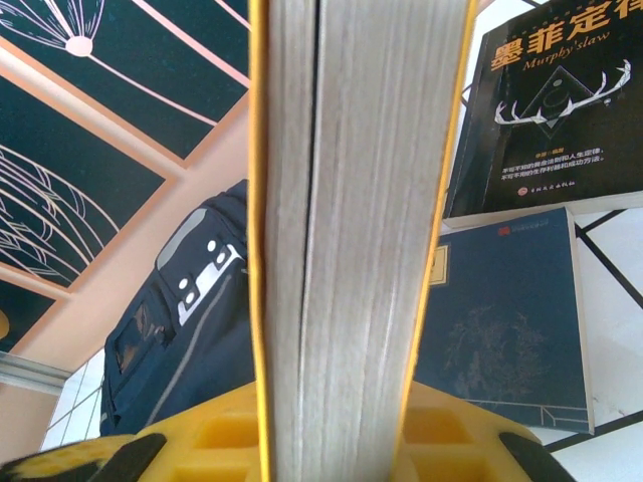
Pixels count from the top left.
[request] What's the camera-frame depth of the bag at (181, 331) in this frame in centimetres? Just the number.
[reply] 43.4
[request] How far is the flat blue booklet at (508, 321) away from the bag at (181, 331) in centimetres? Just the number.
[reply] 33.5
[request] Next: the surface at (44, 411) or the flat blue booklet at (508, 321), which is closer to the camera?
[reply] flat blue booklet at (508, 321)
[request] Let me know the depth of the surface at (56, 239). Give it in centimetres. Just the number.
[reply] 61.5
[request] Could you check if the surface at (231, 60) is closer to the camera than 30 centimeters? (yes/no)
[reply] No
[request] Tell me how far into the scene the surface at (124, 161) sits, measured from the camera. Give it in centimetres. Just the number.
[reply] 53.9
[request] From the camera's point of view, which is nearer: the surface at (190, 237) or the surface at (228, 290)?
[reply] surface at (228, 290)
